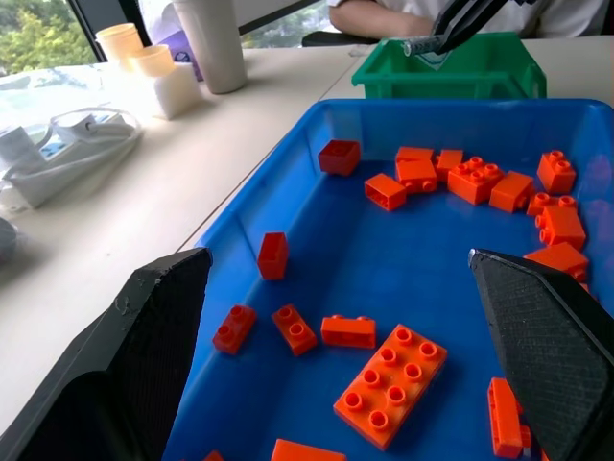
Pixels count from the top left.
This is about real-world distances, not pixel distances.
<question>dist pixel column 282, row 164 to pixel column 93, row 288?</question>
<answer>7.3 inches</answer>
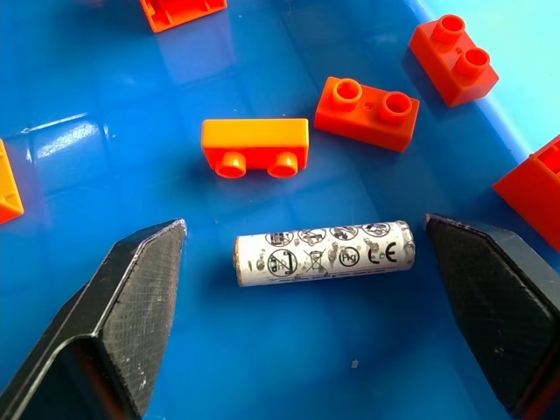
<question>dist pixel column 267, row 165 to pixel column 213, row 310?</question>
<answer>1.8 inches</answer>
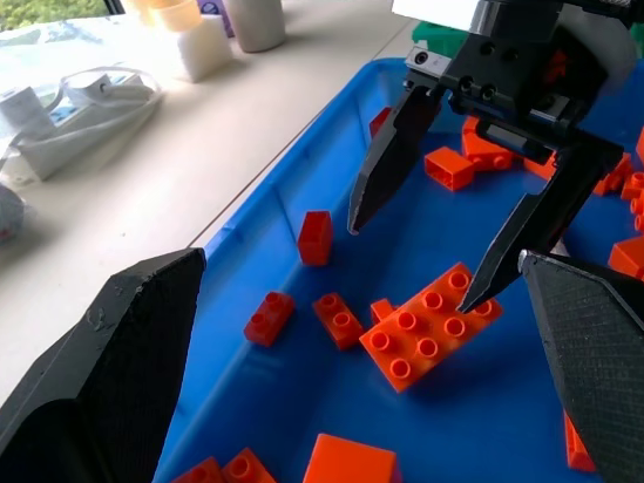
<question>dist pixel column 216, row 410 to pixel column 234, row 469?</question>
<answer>1.5 inches</answer>
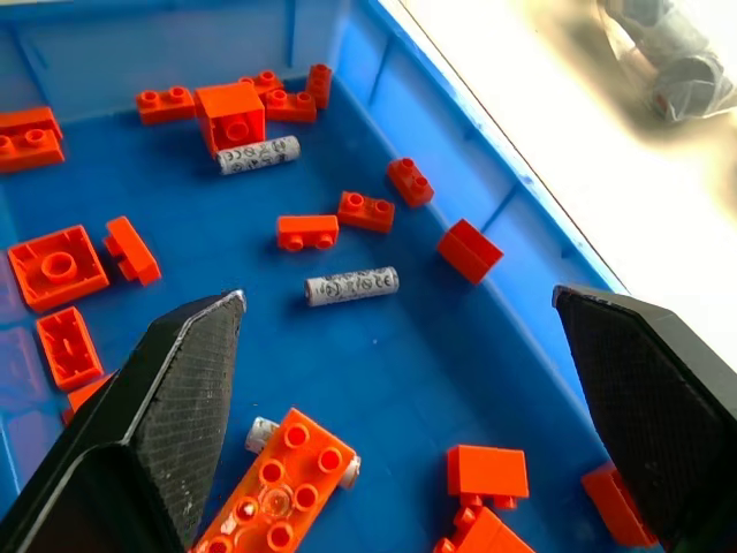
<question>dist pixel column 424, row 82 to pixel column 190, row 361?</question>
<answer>8.3 inches</answer>
